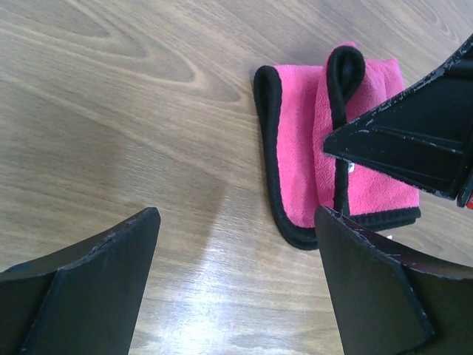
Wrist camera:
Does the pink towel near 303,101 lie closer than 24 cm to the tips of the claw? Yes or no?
Yes
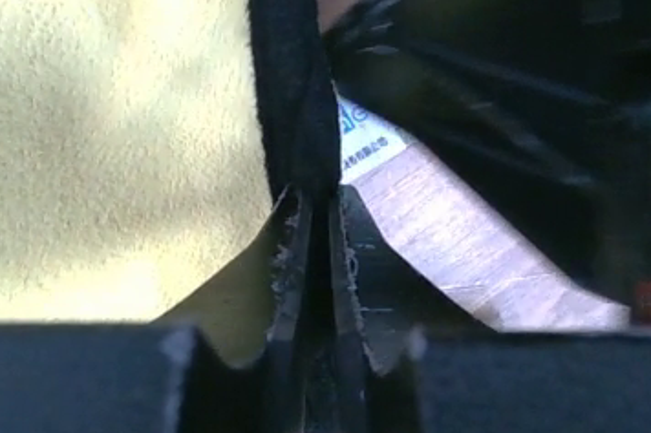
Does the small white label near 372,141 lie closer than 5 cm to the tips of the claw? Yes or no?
Yes
